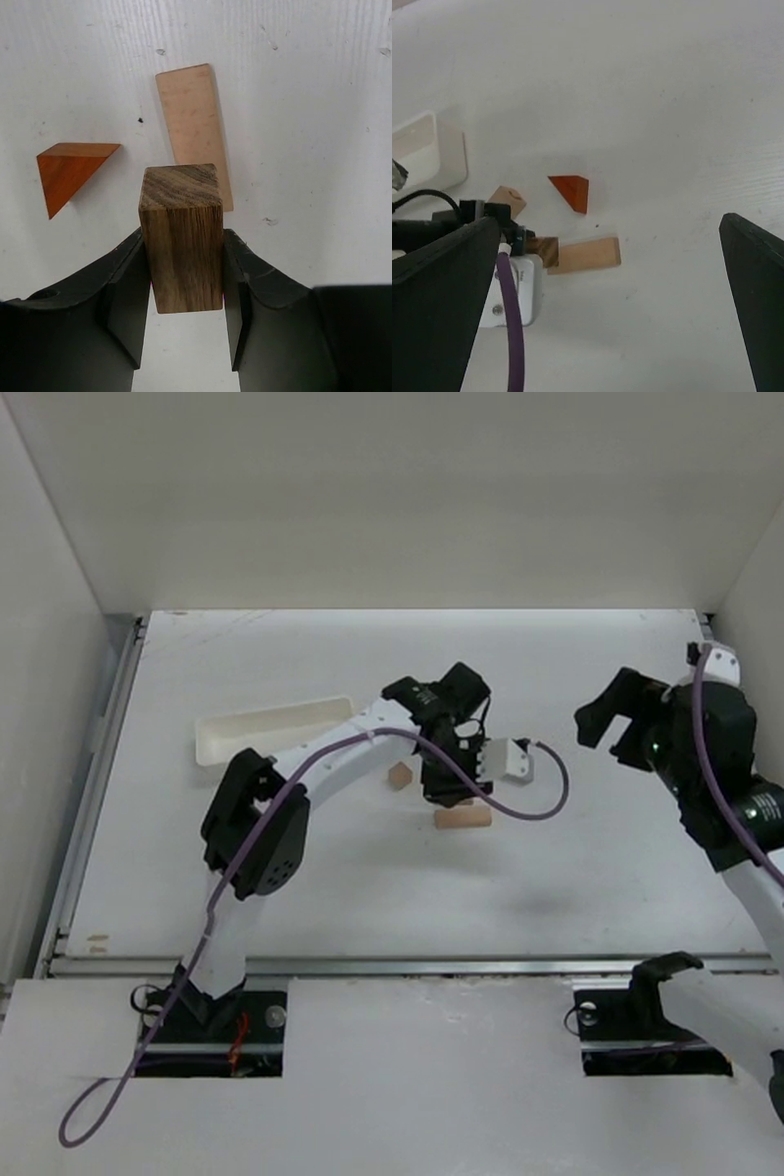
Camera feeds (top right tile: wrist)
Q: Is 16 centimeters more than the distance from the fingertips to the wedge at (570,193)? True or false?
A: False
